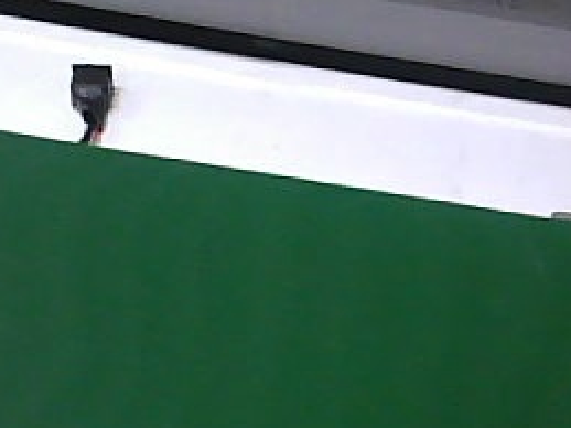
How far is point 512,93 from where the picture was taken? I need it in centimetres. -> Approx. 59.8 centimetres.
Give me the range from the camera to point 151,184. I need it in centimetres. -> Approx. 42.3 centimetres.
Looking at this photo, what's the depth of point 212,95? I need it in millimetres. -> Approx. 583 millimetres.
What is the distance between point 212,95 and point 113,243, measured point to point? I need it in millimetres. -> Approx. 200 millimetres.
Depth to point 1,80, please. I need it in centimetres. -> Approx. 58.3 centimetres.
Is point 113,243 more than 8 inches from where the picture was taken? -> Yes.
